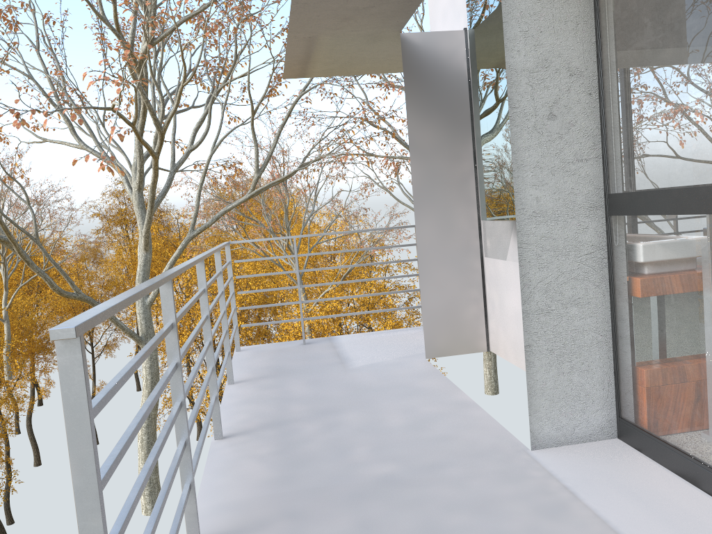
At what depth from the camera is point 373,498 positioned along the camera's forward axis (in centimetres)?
236

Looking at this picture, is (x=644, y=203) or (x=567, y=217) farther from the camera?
(x=567, y=217)

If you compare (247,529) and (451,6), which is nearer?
(247,529)

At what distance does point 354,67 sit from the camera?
5.18 meters

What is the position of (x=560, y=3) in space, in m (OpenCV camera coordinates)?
(0.85, -1.07, 2.57)

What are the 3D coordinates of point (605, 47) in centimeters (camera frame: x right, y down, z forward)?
(148, -126, 366)

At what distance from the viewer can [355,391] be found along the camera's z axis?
150 inches

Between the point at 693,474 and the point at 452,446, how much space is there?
97 cm

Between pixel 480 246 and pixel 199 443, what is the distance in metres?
2.64

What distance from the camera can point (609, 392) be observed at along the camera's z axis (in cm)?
272

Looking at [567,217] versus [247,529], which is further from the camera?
[567,217]

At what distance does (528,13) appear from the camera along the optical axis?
101 inches

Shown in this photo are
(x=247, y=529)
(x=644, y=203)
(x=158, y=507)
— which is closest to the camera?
(x=158, y=507)

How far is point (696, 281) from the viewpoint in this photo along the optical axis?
2.13 m

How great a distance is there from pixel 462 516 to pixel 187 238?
14321mm

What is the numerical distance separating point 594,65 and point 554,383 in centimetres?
137

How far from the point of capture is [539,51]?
2574mm

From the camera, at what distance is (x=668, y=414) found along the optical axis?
2.22 metres

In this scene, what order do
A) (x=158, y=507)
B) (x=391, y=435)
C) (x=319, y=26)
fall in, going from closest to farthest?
(x=158, y=507)
(x=391, y=435)
(x=319, y=26)

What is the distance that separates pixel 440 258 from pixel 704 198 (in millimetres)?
2449

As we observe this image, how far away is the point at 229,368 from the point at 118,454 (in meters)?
3.01

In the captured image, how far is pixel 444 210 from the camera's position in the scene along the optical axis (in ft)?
14.5

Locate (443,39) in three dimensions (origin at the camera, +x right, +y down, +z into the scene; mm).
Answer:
(614, -1554, 4337)
